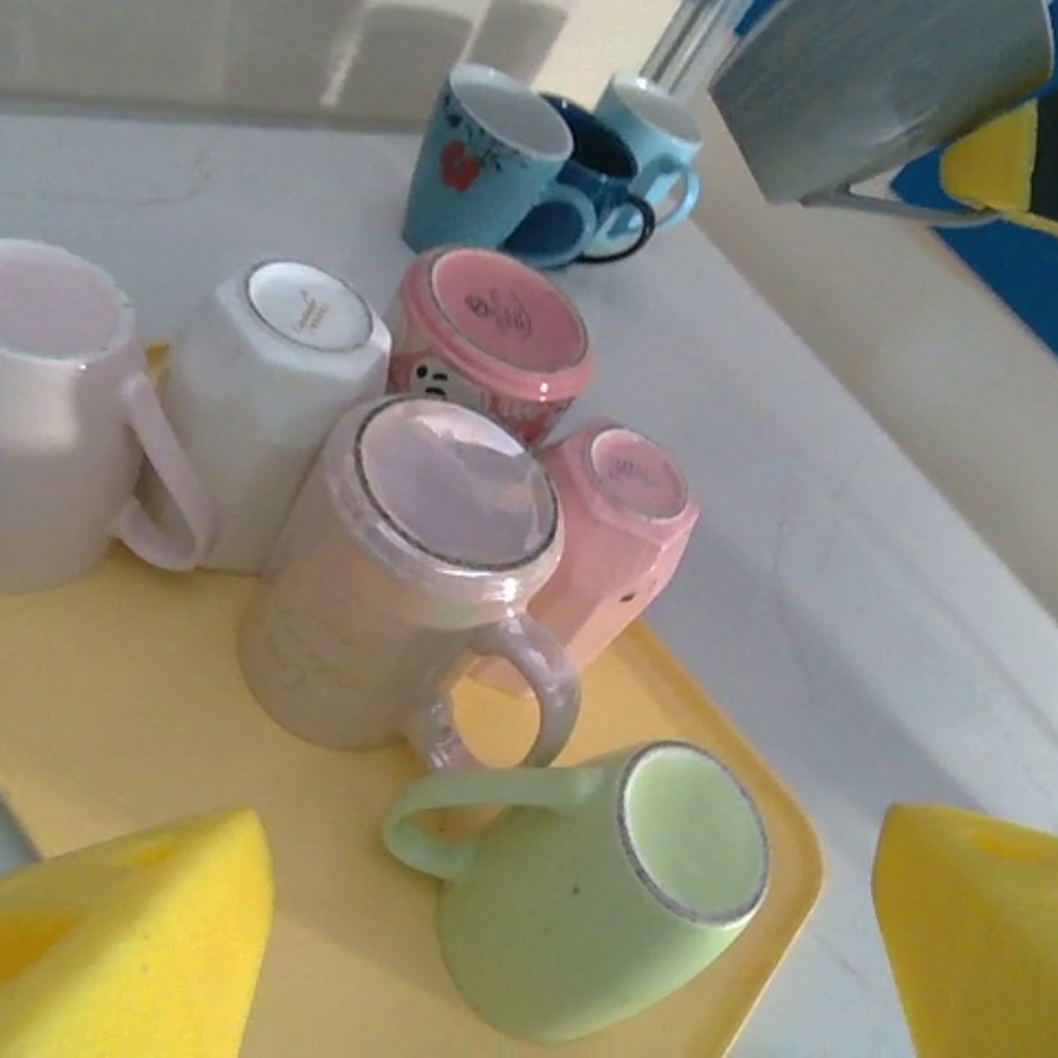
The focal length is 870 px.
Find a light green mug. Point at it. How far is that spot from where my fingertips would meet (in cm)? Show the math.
Where the fingertips would meet: at (573, 850), depth ≈ 9.4 cm
Light green mug: at (618, 876), depth ≈ 25.4 cm
Forward = object depth - fingertip depth = 25.4 - 9.4 = 16.0 cm
Right of the fingertips ≈ 1.6 cm
Down from the fingertips ≈ 6.8 cm
Distance = √(forward² + right² + down²) = √(16.0² + 1.6² + 6.8²) = 17.5 cm
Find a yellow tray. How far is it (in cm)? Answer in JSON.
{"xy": [95, 693], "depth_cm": 29.7}
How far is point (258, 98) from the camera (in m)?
0.582
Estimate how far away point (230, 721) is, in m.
0.315
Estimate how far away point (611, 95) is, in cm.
61.9
